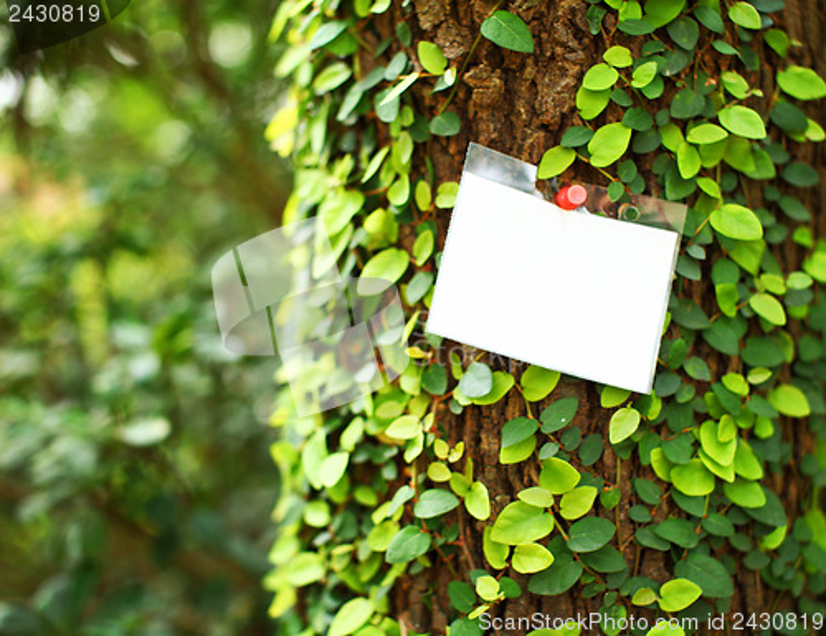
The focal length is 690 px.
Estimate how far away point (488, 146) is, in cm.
27.8
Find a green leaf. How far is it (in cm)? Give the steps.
Location: (521, 524)
Edges: (491, 531), (552, 519)
Size in pixels = √((552 − 491)² + (531 − 519)²) = 62 px
True size ≈ 2.5 cm
Depth = focal length × true size ÷ size in pixels = 690 × 2.5 ÷ 62 = 27.8 cm
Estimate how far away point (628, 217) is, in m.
0.28
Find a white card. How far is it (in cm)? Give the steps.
Location: (552, 286)
Edges: (446, 246), (661, 326)
Size in pixels = √((661 − 446)² + (326 − 246)²) = 229 px
True size ≈ 9.1 cm
Depth = focal length × true size ÷ size in pixels = 690 × 9.1 ÷ 229 = 27.4 cm
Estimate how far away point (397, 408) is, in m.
0.29
